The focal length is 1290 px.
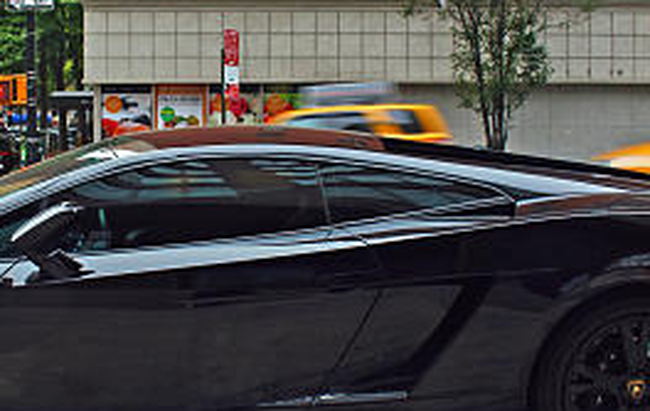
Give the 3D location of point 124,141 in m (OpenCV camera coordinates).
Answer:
(-0.91, -0.29, 5.80)

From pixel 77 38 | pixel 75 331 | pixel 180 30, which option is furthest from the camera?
pixel 77 38

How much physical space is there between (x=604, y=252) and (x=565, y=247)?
0.16 meters

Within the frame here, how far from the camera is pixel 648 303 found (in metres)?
5.21

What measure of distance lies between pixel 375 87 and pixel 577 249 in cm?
1526

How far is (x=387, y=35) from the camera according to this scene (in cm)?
3398

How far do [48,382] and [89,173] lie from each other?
2.85 feet

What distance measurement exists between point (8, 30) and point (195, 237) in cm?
3625

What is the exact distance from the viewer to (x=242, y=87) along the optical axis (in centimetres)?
3422

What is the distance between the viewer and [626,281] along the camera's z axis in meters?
5.16

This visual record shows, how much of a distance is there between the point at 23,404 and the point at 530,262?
6.75 ft

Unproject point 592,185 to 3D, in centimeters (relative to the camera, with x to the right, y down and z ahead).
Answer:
(111, -8, 550)

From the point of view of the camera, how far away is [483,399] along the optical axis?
512 cm

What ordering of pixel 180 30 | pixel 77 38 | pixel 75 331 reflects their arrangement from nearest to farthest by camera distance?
pixel 75 331 < pixel 180 30 < pixel 77 38

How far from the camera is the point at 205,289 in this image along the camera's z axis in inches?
196

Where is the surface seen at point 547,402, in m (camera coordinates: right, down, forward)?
(0.87, 0.77, 5.15)

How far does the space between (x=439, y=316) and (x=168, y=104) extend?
96.5 feet

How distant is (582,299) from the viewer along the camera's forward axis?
5.13m

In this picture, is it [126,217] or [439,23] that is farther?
[439,23]

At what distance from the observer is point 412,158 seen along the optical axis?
5.39 m

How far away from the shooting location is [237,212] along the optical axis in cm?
517

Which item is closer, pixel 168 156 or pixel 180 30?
pixel 168 156
